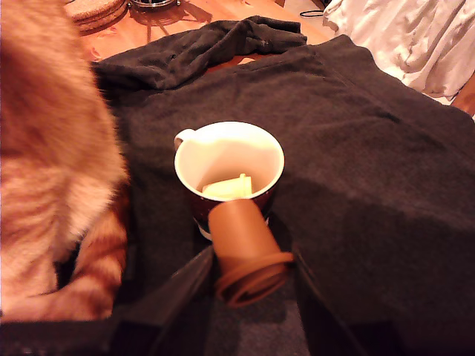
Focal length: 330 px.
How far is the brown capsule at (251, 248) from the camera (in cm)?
12.6
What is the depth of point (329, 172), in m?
0.34
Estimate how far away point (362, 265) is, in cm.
27.8
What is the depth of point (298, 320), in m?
0.25
